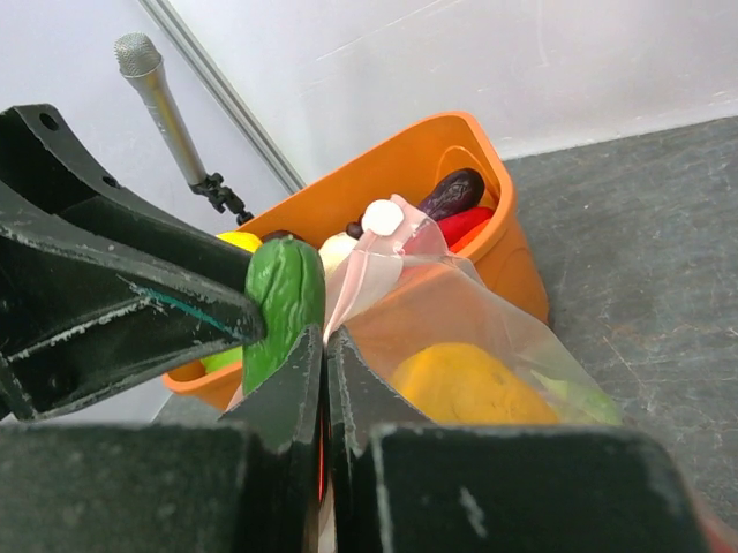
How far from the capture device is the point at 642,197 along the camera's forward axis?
55.4 centimetres

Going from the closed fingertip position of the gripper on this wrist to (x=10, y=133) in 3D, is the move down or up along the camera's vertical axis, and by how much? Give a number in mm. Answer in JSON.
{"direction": "up", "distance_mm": 70}

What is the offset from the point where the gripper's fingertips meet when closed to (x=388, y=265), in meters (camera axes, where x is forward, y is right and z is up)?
(0.030, 0.020, 0.021)

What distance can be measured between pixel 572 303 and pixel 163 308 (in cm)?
44.0

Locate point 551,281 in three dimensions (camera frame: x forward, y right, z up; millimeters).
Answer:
(537, 190, -6)

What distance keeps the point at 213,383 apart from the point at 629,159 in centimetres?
52.8

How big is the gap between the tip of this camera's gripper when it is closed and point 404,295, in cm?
4.3

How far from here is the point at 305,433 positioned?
0.072m

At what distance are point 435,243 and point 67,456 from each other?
0.558ft

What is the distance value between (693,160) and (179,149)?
0.599m

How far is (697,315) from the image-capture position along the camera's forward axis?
43.1 centimetres

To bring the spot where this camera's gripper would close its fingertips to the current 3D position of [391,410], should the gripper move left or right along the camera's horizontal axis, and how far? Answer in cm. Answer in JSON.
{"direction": "right", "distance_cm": 1.7}

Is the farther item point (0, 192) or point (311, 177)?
point (311, 177)

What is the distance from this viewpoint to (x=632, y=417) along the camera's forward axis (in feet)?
1.307

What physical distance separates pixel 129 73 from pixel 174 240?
1.492 ft

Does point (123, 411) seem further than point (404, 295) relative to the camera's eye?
Yes

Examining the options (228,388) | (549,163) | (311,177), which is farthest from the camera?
(311,177)

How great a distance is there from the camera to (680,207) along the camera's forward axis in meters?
0.518

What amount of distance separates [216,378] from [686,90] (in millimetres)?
607

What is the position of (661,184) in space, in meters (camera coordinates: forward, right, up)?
(0.553, 0.310, 0.098)

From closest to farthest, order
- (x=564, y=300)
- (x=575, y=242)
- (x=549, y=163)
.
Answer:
(x=564, y=300) → (x=575, y=242) → (x=549, y=163)

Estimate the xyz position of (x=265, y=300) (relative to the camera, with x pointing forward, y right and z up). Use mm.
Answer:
(156, -33, -8)

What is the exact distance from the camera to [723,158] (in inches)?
21.05

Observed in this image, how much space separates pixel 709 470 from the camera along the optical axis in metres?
0.349

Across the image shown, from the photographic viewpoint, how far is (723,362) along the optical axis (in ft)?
1.292

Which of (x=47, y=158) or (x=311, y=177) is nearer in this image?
(x=47, y=158)

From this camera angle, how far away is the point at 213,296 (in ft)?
0.487
